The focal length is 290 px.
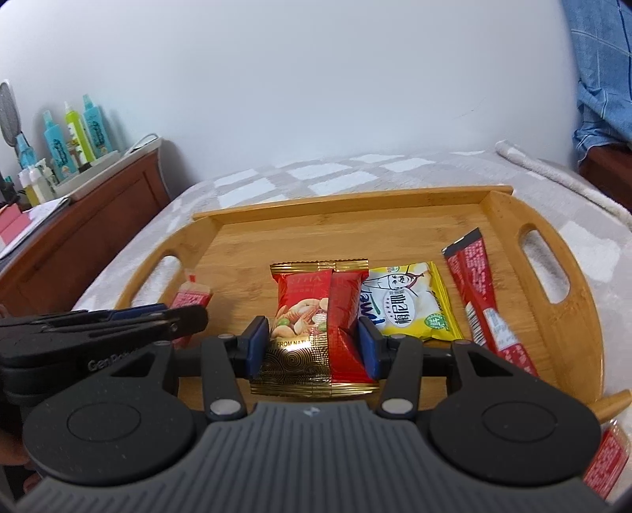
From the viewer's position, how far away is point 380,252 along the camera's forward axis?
0.249 metres

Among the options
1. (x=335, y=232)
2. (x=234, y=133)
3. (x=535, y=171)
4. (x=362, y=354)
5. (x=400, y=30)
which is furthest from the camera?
(x=234, y=133)

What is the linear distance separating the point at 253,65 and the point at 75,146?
466 millimetres

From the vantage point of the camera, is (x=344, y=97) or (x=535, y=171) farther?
(x=344, y=97)

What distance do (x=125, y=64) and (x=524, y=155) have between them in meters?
0.901

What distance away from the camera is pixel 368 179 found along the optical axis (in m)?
0.415

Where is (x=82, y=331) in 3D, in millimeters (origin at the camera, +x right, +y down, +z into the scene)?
(-104, 35, 98)

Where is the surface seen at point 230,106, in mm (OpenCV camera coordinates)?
(-179, -317, 563)

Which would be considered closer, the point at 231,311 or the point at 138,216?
the point at 231,311

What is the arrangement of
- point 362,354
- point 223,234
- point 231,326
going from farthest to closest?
point 223,234 → point 231,326 → point 362,354

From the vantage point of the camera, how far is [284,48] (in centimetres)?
47.1

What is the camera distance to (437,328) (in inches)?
6.29

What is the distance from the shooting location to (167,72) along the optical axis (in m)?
0.524

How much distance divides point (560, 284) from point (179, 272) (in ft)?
1.164

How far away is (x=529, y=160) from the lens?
379 mm

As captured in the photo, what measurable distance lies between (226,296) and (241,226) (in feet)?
0.376

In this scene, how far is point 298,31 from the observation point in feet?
1.457

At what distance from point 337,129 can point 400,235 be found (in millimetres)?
380

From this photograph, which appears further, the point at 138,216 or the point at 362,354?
the point at 138,216

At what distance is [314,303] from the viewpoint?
0.138m

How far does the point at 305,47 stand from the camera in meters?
0.464

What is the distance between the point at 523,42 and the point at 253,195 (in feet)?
1.966

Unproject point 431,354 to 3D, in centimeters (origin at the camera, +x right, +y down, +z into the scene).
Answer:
(3.8, 3.3, 8.7)
